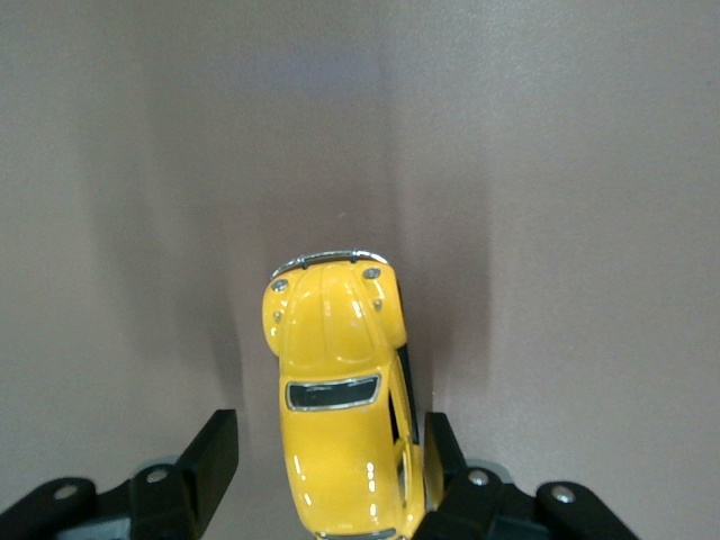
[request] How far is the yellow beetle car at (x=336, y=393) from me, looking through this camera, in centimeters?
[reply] It's 12.9 centimeters away.
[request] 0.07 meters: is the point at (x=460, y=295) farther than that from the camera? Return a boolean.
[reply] True
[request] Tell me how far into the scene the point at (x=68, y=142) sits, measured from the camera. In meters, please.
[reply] The point at (x=68, y=142) sits about 0.160 meters away.
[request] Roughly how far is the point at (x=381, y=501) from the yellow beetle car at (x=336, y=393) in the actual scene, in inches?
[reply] Approximately 1.4 inches.
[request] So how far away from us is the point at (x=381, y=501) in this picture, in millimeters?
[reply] Somewhere near 130 millimeters.
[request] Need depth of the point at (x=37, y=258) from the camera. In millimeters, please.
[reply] That's 167 millimeters.
